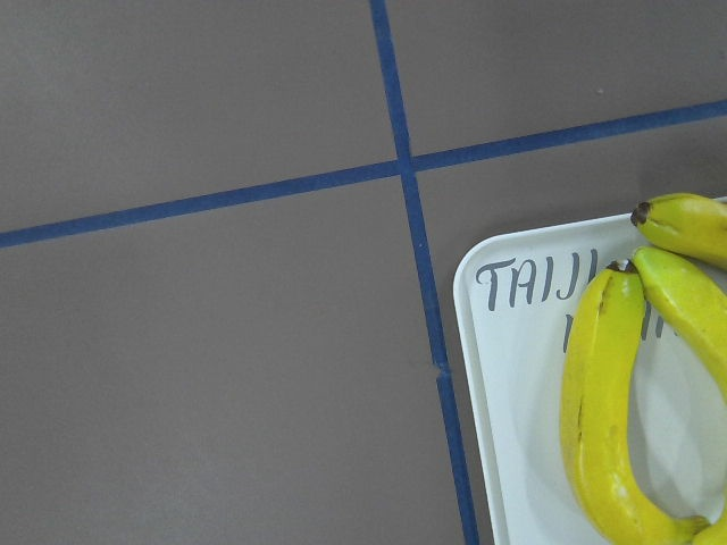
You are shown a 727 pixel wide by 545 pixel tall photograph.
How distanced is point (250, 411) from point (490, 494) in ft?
0.552

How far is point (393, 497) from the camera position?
1.169ft

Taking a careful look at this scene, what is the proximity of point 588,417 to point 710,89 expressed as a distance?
0.219 m

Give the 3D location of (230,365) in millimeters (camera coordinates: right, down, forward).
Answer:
(-90, 60, 354)

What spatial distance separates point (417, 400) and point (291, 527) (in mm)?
124

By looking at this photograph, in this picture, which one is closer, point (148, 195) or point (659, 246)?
point (659, 246)

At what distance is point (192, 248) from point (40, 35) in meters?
0.170

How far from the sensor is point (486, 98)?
335 millimetres

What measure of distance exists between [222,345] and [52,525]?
0.581 feet

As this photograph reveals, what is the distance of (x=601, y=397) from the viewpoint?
0.318 m

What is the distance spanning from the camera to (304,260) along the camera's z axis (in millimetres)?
347

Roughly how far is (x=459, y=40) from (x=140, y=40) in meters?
0.205

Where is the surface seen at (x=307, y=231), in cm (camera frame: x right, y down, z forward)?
(-3.7, -2.9, 34.6)

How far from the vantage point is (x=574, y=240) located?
0.340 metres

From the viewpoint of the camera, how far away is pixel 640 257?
0.323 m

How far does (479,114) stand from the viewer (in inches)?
13.24

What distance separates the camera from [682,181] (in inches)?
13.28

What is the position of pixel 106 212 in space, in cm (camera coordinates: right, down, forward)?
(-17.0, -4.1, 34.9)

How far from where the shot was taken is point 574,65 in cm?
33.2
